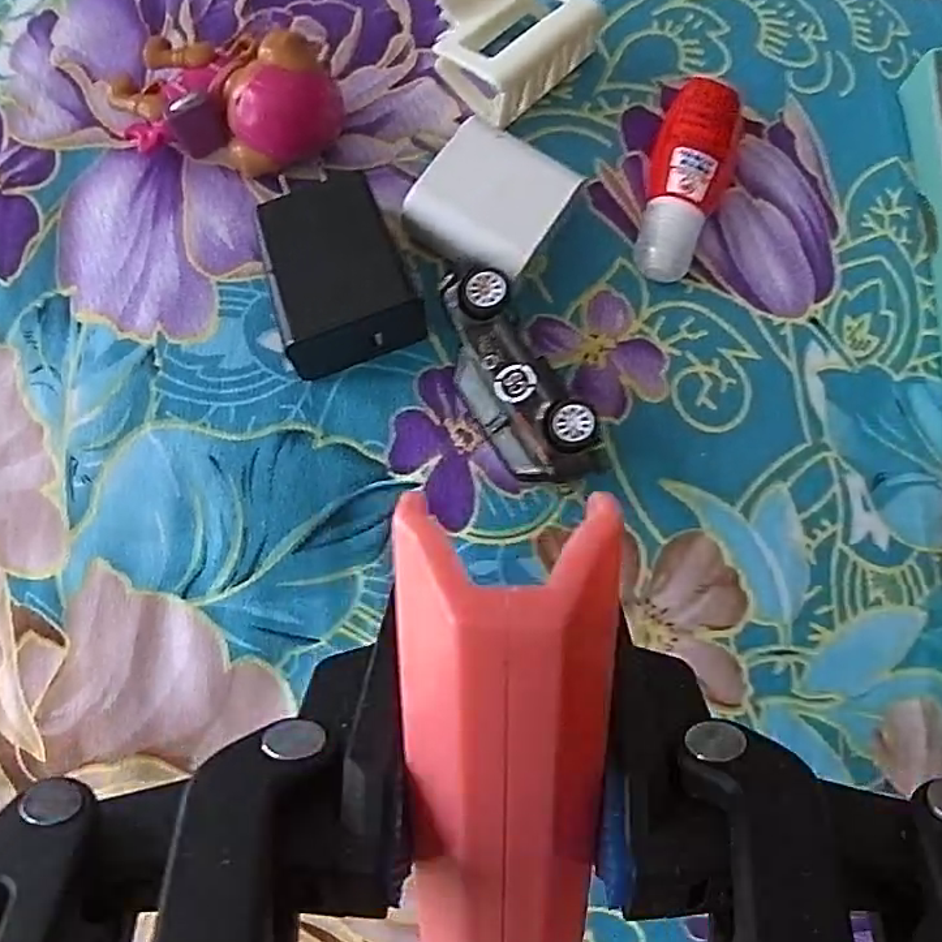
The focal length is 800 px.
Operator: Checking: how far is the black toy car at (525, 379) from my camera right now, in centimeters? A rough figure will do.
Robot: Its depth is about 21 centimeters.
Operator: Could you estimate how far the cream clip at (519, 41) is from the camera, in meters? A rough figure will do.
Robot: Estimated at 0.24 meters.
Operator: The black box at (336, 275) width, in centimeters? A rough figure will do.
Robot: Looks like 4 centimeters.
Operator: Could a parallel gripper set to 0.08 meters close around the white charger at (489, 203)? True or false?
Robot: true
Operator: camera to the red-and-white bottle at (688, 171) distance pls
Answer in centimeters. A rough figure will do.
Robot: 25 centimeters.
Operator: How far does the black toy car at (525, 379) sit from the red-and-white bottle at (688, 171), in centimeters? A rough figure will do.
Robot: They're about 9 centimeters apart.
